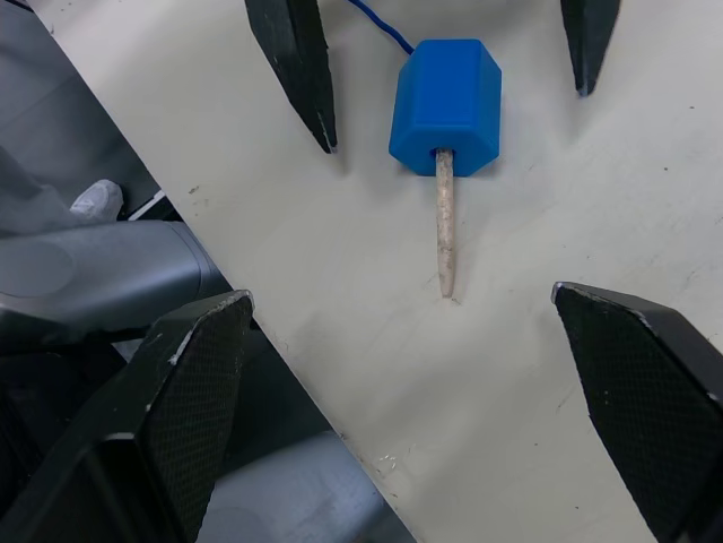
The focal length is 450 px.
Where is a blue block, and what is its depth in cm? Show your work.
Location: (450, 78)
Endpoints: (396, 105), (499, 109)
Size in pixels = √((499 − 396)² + (109 − 105)²) = 103 px
Physical size ≈ 3.1 cm
Depth = focal length × physical size ÷ size in pixels = 450 × 3.1 ÷ 103 = 13.5 cm
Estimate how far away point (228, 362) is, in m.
0.09
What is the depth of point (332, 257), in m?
0.14
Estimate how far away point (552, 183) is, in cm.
13.5
